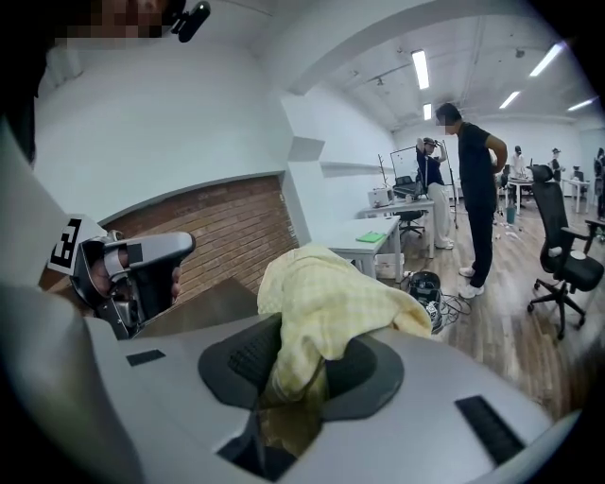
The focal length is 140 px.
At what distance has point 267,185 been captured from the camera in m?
1.172

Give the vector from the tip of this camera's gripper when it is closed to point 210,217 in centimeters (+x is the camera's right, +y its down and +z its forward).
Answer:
(-63.7, -23.1, 77.4)

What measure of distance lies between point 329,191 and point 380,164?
6.413 ft

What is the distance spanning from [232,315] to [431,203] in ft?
7.243

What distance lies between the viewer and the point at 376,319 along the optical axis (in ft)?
0.246

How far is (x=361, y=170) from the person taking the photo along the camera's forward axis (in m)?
2.393

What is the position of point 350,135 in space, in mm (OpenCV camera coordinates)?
(742, -1722, 1904)

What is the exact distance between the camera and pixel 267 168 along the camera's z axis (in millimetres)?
1016

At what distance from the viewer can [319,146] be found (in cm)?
116.4

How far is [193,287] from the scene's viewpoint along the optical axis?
79.5cm

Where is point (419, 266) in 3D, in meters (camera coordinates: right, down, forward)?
(1.462, 0.284, 1.513)

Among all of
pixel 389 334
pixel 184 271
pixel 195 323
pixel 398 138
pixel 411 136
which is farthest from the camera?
pixel 398 138

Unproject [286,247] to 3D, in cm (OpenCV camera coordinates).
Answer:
(-15.5, 3.3, 132.1)

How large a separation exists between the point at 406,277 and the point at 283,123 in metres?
1.936

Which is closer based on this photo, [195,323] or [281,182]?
[195,323]

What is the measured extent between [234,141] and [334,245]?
1.028 meters

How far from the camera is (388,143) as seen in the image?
3584mm

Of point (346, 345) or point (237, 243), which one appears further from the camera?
point (237, 243)

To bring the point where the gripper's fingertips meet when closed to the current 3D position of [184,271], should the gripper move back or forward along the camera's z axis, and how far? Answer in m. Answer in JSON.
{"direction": "forward", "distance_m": 0.658}

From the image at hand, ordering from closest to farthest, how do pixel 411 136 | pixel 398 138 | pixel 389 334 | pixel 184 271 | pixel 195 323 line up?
pixel 389 334 < pixel 195 323 < pixel 184 271 < pixel 411 136 < pixel 398 138

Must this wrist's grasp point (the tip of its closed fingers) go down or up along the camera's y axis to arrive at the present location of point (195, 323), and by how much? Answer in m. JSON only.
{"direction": "down", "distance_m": 0.326}

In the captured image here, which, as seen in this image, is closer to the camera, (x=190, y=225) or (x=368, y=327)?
(x=368, y=327)

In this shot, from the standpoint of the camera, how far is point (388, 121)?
130.75 inches

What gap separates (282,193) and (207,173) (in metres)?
0.669

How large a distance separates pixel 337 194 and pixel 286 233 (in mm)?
993

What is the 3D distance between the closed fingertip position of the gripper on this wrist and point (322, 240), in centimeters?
106.9

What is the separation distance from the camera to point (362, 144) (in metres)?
2.179
